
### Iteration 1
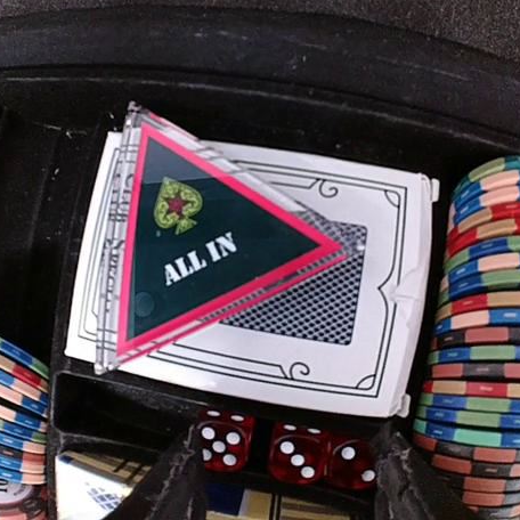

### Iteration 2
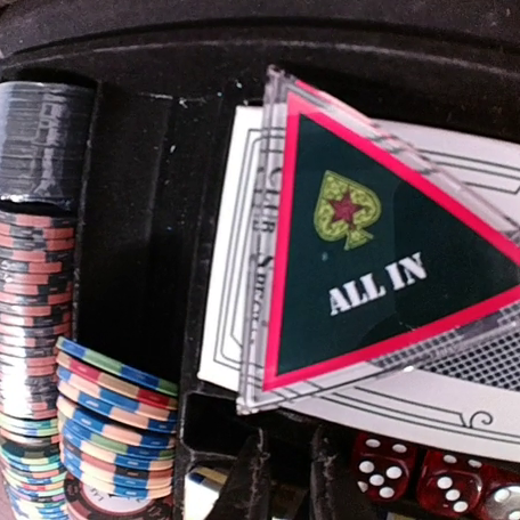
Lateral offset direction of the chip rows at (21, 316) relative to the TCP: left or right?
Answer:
left
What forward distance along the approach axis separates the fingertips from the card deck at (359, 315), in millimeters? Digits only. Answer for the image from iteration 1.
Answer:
10
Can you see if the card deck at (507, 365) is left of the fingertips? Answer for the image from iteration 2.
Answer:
no
